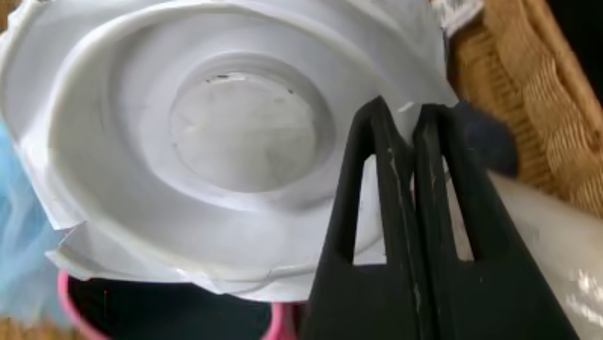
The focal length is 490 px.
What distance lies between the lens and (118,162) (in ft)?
0.477

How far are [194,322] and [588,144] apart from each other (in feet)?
0.657

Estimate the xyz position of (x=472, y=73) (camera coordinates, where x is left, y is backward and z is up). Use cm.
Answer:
(-10.4, -28.3, 5.9)

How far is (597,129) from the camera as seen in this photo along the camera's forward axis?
0.683 feet

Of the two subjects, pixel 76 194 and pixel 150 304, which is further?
pixel 150 304

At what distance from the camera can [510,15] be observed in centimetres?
24.8

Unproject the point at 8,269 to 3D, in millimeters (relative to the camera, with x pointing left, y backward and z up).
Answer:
(118, -217, -40)

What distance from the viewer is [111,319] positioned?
0.226 meters

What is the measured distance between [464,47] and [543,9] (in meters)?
0.067

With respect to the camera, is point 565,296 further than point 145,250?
Yes

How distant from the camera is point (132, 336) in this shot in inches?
8.92

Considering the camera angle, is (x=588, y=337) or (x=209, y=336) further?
(x=209, y=336)

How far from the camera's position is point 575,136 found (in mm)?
226

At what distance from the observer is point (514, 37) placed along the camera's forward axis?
0.251m

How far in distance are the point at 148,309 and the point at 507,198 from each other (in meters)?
0.165

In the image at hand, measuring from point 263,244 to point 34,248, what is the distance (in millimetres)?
119

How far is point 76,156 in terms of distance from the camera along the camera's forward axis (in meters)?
0.138

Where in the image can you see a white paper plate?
(189, 98)
